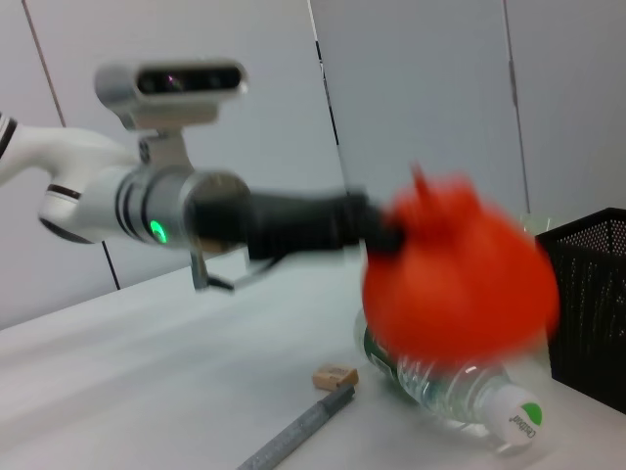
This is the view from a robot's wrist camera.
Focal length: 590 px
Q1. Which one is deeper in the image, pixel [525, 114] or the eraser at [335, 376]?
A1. Pixel [525, 114]

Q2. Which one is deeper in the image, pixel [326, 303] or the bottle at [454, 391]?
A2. Pixel [326, 303]

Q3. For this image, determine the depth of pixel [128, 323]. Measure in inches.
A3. 28.9 in

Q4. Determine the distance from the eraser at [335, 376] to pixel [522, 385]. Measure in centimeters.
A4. 14.0 cm

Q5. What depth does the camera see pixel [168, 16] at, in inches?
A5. 33.6 in

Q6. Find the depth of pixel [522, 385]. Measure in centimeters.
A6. 43.3 cm

